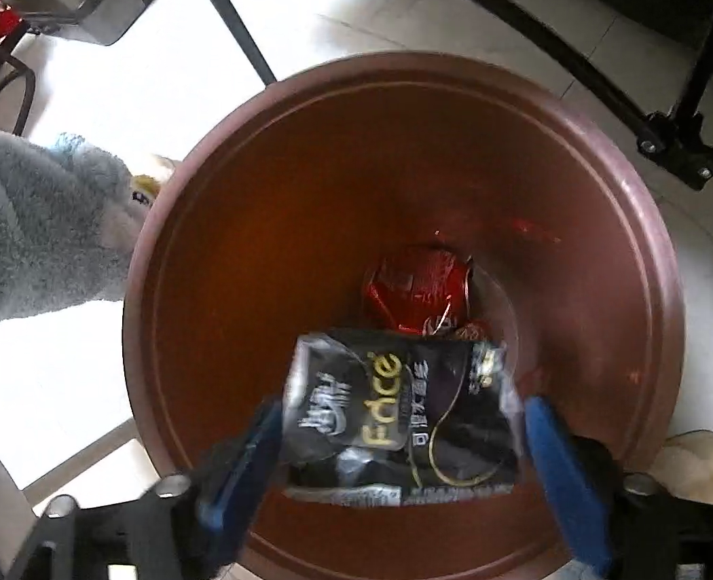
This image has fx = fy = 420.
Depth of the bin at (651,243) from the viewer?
144 millimetres
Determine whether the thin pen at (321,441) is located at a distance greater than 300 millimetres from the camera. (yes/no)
Not visible
